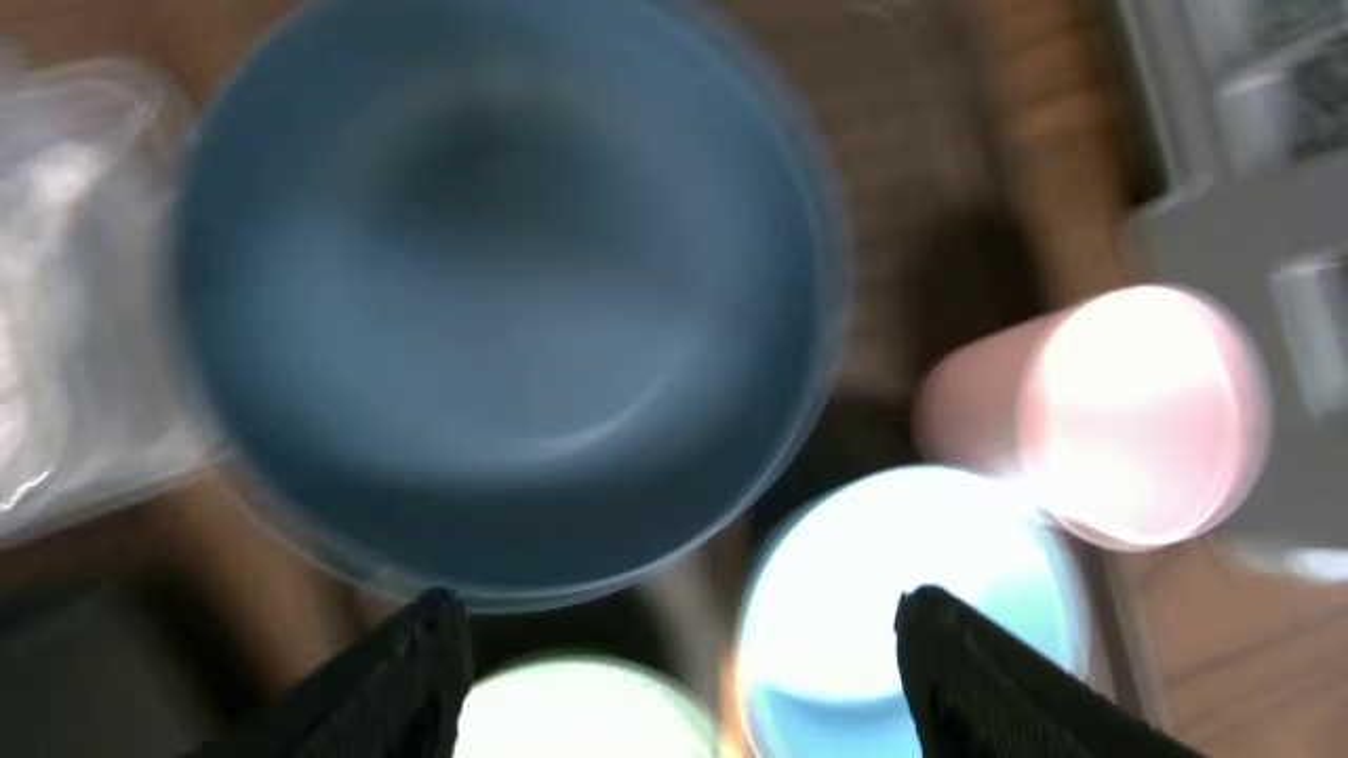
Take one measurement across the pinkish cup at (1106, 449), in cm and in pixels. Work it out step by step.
True span ≈ 7.4 cm
Edges: (1057, 313), (1141, 547)
Span in the image = √((1141 - 1057)² + (547 - 313)²) = 249 px
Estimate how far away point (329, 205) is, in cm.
23.4
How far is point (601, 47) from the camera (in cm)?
22.7
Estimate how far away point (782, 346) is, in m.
0.228
